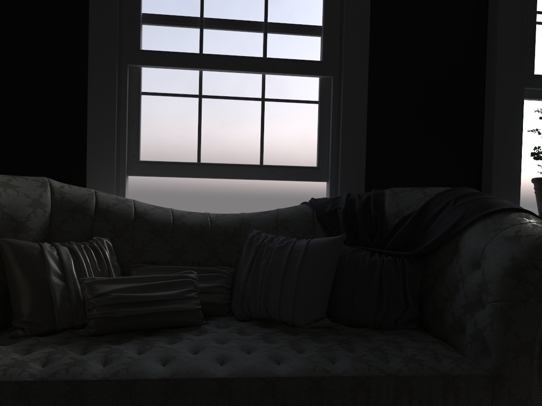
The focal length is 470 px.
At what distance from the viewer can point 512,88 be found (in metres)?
3.33

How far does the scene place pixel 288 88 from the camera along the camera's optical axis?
3.25m

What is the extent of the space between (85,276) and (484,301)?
5.64 feet

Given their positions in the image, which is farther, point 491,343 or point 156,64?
point 156,64

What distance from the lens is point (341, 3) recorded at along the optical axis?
322cm

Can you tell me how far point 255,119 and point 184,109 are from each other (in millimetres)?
484

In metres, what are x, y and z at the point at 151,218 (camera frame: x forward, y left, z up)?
(2.57, 0.65, -0.03)

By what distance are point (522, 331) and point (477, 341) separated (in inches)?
7.4

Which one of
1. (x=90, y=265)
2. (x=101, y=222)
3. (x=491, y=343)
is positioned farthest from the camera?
(x=101, y=222)

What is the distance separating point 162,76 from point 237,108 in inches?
21.2

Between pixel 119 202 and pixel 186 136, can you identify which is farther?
pixel 186 136

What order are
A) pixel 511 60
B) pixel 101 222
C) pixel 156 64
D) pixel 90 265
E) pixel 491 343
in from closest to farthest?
pixel 491 343
pixel 90 265
pixel 101 222
pixel 156 64
pixel 511 60

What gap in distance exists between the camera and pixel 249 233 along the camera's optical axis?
8.26ft

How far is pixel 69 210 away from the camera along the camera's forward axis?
242cm

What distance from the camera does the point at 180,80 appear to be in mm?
3164

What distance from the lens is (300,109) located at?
327cm

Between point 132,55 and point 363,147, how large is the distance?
165cm

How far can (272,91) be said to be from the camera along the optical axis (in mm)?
3238

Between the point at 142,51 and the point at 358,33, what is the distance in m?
1.45

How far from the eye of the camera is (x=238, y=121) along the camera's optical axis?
322 cm

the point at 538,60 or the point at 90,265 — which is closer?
the point at 90,265

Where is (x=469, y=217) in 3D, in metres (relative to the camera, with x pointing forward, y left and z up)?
(2.14, -0.91, -0.02)

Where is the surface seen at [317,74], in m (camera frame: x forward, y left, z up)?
(3.19, -0.31, 0.94)
